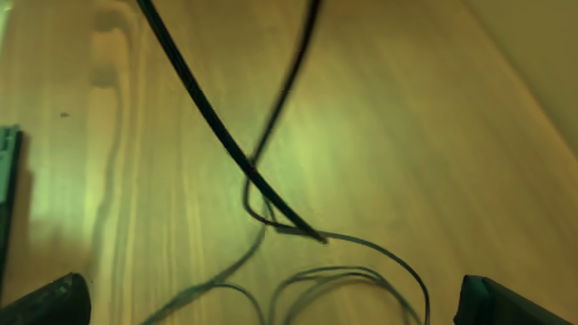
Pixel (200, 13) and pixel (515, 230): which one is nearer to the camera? Pixel (515, 230)
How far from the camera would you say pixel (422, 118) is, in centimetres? Approximately 56.6 cm
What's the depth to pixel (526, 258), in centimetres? Approximately 46.7 cm
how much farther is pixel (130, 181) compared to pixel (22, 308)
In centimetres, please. Approximately 41.6 cm
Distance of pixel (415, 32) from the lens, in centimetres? Approximately 66.2 cm
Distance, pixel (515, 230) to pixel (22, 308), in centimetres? Approximately 53.0 cm
